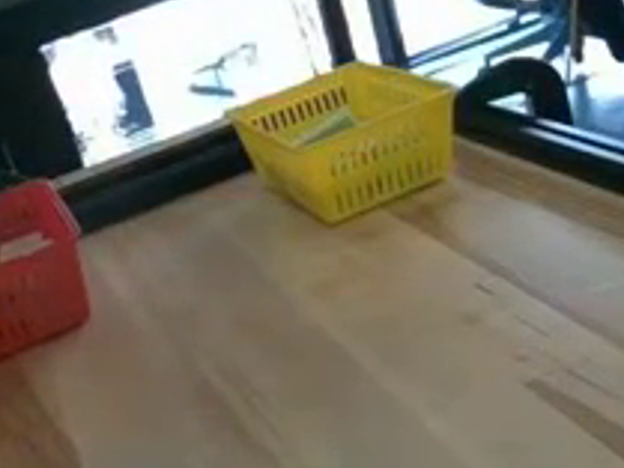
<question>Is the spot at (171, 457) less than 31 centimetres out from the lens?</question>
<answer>no</answer>
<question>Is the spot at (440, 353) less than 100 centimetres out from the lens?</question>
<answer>yes</answer>
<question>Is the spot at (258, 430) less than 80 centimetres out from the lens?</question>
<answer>yes</answer>
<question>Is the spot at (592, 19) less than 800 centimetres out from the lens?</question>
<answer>yes</answer>
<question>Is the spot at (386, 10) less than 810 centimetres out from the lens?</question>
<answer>yes</answer>
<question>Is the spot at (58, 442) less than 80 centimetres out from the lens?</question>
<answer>yes</answer>
